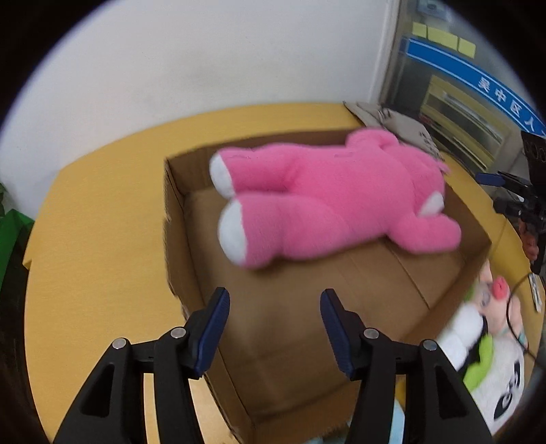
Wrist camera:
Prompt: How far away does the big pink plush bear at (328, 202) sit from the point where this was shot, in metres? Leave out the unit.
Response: 0.228

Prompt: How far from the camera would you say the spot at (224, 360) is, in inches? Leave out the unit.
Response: 7.6

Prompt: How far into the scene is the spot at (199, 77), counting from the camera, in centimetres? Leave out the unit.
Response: 49.5

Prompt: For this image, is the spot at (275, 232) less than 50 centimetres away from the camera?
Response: Yes.

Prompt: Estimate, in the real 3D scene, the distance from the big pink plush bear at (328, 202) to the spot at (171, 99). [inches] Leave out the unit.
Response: 24.6

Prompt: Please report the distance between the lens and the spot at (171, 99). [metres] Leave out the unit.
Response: 0.513

